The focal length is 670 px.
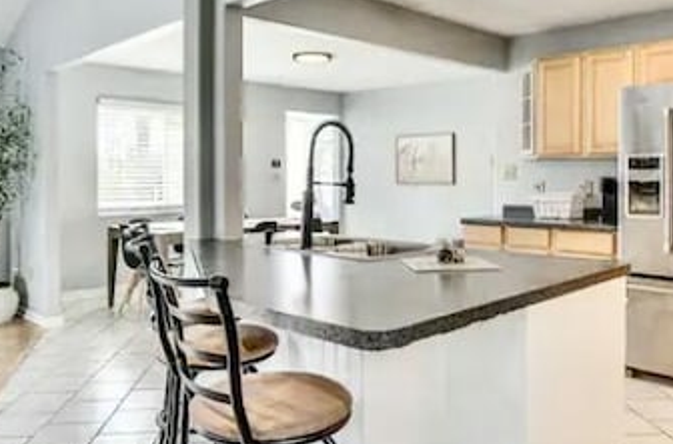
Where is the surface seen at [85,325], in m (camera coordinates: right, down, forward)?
(-2.04, 0.83, 5.59)

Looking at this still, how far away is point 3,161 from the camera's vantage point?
18.8 ft

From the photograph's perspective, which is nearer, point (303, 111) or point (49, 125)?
point (49, 125)

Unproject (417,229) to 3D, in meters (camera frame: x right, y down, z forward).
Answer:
(0.91, 0.07, 7.41)

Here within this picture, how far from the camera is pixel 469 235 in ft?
17.1

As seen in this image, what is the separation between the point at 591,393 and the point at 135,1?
362 cm

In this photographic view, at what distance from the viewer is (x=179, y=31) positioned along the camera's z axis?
4.26 metres

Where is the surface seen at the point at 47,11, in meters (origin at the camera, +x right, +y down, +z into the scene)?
(-2.35, -1.73, 5.48)

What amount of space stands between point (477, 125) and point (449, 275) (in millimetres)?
4883

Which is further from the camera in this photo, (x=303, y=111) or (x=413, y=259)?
(x=303, y=111)

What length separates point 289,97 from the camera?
25.3 ft

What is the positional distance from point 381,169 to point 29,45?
3.82 meters

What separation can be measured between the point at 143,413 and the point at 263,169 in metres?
4.31

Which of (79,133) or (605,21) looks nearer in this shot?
(605,21)

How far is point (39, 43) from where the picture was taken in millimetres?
5646

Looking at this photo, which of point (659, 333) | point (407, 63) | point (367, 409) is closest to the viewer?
point (367, 409)

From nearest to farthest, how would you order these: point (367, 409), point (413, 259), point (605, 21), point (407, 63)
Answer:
point (367, 409)
point (413, 259)
point (605, 21)
point (407, 63)

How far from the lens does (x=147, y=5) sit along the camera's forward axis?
4163 millimetres

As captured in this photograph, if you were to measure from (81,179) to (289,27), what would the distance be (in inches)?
132

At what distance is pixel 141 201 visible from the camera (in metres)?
6.74

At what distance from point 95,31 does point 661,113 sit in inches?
151

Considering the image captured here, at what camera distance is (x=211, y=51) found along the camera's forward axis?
347 centimetres

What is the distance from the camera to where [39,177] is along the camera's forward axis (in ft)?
18.7
